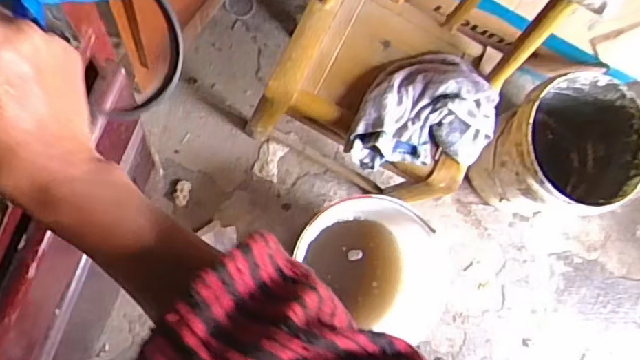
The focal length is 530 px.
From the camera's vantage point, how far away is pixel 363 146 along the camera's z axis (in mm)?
868

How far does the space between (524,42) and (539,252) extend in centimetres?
56.9

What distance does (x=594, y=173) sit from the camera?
113.0 cm

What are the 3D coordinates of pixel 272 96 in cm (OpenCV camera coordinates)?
(-8.0, -13.5, 86.6)

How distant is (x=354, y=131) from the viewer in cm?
86.9

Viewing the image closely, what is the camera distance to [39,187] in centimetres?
24.0

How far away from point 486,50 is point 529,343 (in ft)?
2.112

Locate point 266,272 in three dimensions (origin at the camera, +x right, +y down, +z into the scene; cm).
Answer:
(-2.7, 4.6, 25.8)

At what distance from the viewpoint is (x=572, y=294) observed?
1.235m

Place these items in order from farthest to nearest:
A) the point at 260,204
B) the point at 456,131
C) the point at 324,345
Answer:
the point at 260,204, the point at 456,131, the point at 324,345

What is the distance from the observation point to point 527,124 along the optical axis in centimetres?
100.9

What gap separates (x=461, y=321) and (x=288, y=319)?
1.019 m

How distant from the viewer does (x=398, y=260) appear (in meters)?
1.050

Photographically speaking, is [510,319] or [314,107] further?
[510,319]

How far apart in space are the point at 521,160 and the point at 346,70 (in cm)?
37.0

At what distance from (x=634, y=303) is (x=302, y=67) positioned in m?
0.915

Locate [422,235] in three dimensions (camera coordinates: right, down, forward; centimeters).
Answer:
(18.8, 10.3, 100.6)

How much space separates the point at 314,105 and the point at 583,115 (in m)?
0.599

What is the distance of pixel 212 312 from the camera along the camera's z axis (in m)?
0.227

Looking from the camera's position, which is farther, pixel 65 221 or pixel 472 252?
pixel 472 252

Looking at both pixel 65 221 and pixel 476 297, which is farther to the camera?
pixel 476 297

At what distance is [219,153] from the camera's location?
1115mm

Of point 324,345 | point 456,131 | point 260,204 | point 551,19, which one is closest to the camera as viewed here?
point 324,345
